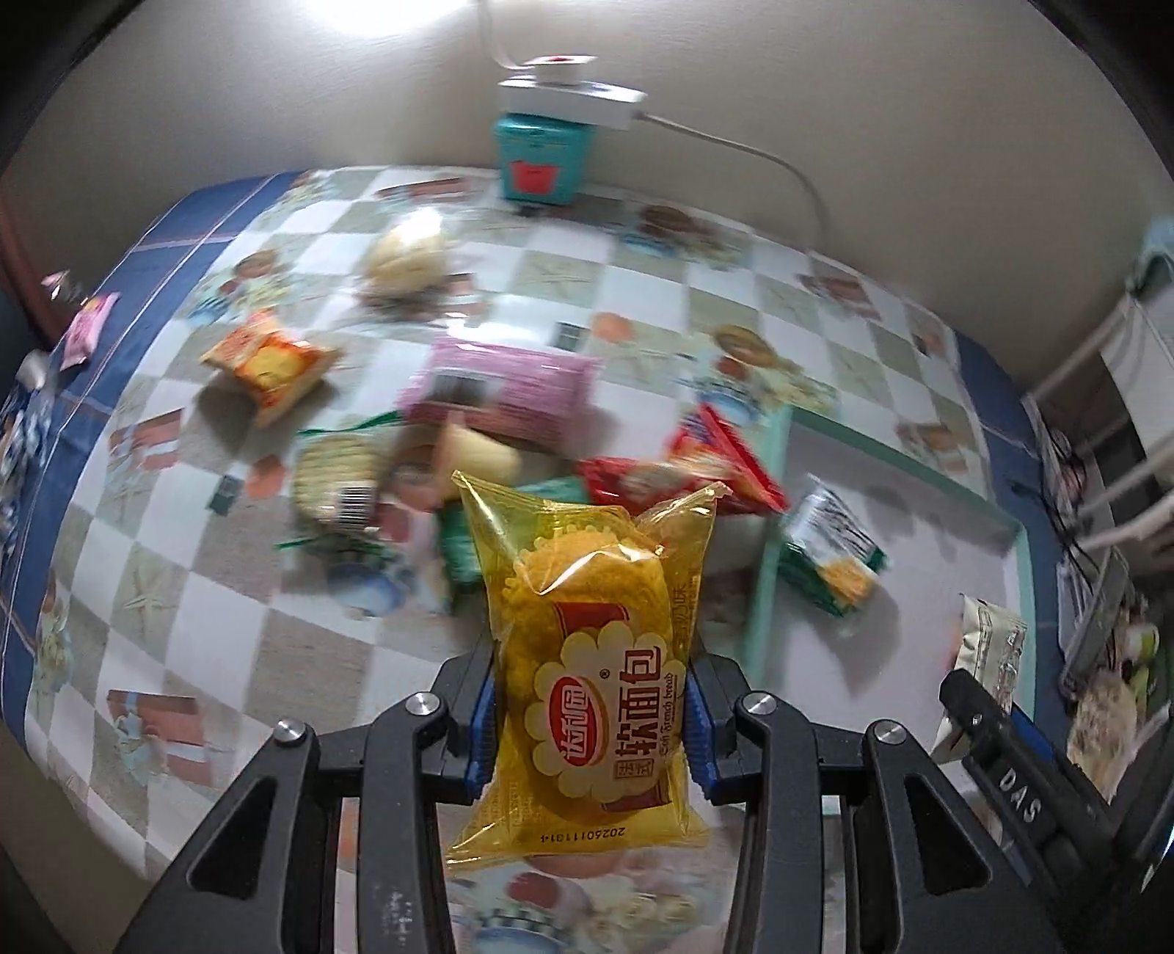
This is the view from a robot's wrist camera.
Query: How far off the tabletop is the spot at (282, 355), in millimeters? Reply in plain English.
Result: It's 33 millimeters up.
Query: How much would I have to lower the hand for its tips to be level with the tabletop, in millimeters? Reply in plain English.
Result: The drop is 88 millimeters.
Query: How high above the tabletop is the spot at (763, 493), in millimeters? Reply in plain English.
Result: Its height is 38 millimeters.
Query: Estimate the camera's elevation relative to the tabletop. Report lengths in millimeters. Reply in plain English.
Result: It's 220 millimeters up.
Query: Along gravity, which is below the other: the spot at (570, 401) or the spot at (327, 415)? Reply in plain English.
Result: The spot at (327, 415) is lower.
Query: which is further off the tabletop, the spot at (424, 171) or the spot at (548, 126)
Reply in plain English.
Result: It's the spot at (548, 126).
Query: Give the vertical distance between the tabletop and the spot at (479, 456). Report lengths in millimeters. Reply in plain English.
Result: Its height is 31 millimeters.
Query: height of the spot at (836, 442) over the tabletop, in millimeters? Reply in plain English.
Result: It's 16 millimeters up.
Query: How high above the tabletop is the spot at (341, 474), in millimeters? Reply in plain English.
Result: It's 21 millimeters up.
